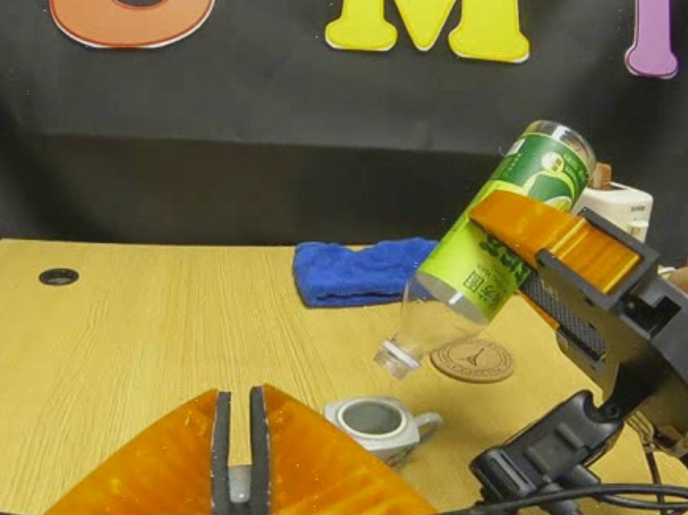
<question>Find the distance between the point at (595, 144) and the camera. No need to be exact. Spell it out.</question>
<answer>Seventy-nine centimetres.</answer>
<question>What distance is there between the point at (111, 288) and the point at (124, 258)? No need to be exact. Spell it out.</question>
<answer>Eleven centimetres.</answer>
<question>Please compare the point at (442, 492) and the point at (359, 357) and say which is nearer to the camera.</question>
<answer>The point at (442, 492).</answer>
